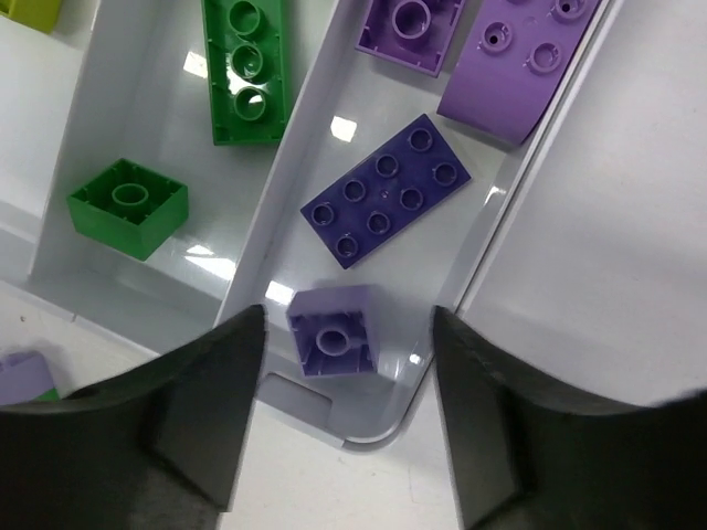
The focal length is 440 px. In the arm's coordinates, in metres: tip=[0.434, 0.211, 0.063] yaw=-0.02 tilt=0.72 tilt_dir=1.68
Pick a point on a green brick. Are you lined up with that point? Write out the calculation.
Green brick: at (130, 207)
Spot straight below the gripper: (356, 299)
Offset right in the image ≈ -0.089 m
Offset up in the image ≈ 0.037 m
Image right, in the arm's axes = (cos(yaw), sin(yaw)) = (cos(-0.02), sin(-0.02)) = (1.000, -0.020)
Image up, in the arm's axes = (-sin(yaw), cos(yaw)) = (0.020, 1.000)
Move = offset right * image right + offset up * image up = -0.089 * (1.000, -0.020) + 0.037 * (0.020, 1.000) = (-0.088, 0.039) m
Goal = tip + move = (0.434, 0.211) + (-0.088, 0.039) = (0.346, 0.250) m
Length of the move = sqrt((-0.088)^2 + 0.039^2) = 0.096 m
Lined up (within 0.02 m)? 0.096 >= 0.02, so no
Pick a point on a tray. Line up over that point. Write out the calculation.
Tray: at (359, 98)
Spot straight below the gripper: (356, 299)
Offset right in the image ≈ -0.001 m
Offset up in the image ≈ 0.080 m
Image right, in the arm's axes = (cos(yaw), sin(yaw)) = (cos(-0.02), sin(-0.02)) = (1.000, -0.020)
Image up, in the arm's axes = (-sin(yaw), cos(yaw)) = (0.020, 1.000)
Move = offset right * image right + offset up * image up = -0.001 * (1.000, -0.020) + 0.080 * (0.020, 1.000) = (0.001, 0.080) m
Goal = tip + move = (0.434, 0.211) + (0.001, 0.080) = (0.435, 0.291) m
Length of the move = sqrt(0.001^2 + 0.080^2) = 0.080 m
Lined up already (within 0.02 m)? 0.080 >= 0.02, so no
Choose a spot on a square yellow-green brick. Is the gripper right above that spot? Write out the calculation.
Square yellow-green brick: at (35, 19)
Spot straight below the gripper: (356, 299)
Offset right in the image ≈ -0.131 m
Offset up in the image ≈ 0.112 m
Image right, in the arm's axes = (cos(yaw), sin(yaw)) = (cos(-0.02), sin(-0.02)) = (1.000, -0.020)
Image up, in the arm's axes = (-sin(yaw), cos(yaw)) = (0.020, 1.000)
Move = offset right * image right + offset up * image up = -0.131 * (1.000, -0.020) + 0.112 * (0.020, 1.000) = (-0.129, 0.115) m
Goal = tip + move = (0.434, 0.211) + (-0.129, 0.115) = (0.305, 0.326) m
Length of the move = sqrt((-0.129)^2 + 0.115^2) = 0.173 m
Lined up (within 0.02 m)? 0.173 >= 0.02, so no
